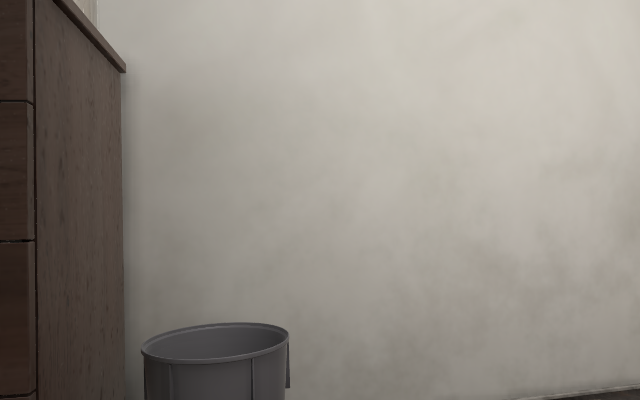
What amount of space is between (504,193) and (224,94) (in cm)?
71.3

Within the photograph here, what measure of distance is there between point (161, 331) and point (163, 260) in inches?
5.87

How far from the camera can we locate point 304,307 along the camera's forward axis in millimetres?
1064

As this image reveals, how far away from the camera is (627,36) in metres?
1.26

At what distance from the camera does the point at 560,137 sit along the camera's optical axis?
1.21 metres

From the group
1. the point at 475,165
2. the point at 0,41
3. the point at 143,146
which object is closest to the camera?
the point at 0,41

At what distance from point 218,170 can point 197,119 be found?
0.393ft

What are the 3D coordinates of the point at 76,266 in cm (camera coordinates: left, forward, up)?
(36.9, 71.9, -10.1)

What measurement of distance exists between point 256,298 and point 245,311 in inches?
1.43

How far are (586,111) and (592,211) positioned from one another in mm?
259

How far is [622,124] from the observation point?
1250 millimetres

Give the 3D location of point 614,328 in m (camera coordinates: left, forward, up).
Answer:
(-0.756, 1.219, -0.330)

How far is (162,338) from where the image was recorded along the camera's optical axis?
835 mm

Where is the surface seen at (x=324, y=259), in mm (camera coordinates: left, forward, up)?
(-10, 1077, -135)

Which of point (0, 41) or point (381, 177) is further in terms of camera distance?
point (381, 177)

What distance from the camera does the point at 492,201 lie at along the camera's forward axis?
1166 mm

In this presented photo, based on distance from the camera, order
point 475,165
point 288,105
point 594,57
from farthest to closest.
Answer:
point 594,57, point 475,165, point 288,105

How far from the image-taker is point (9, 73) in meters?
0.58

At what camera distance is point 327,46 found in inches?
43.29

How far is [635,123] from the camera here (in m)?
1.26

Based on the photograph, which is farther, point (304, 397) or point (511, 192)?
point (511, 192)

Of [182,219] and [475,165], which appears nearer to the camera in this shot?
[182,219]

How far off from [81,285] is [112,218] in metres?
0.20
